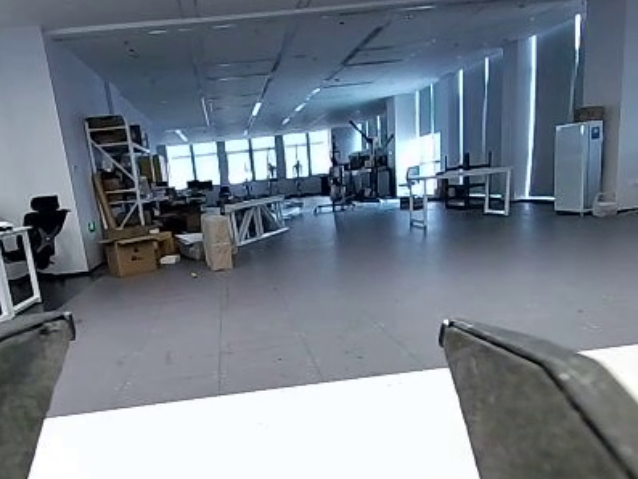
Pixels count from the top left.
Ranking pixel [494, 462] and pixel [102, 429] by depth, the farther comes out as pixel [102, 429].
Of pixel [167, 410] and pixel [8, 421], the camera is farther from pixel [167, 410].
The camera is separated from pixel [373, 410] by 40.5 centimeters.
In this image, the depth of pixel [233, 420] is roughly 39.8 centimeters.
Pixel [274, 431] lies at roughly 37.8 centimeters from the camera.
Measured point to point, pixel [8, 421] and pixel [233, 420] are 35.5 centimeters apart.
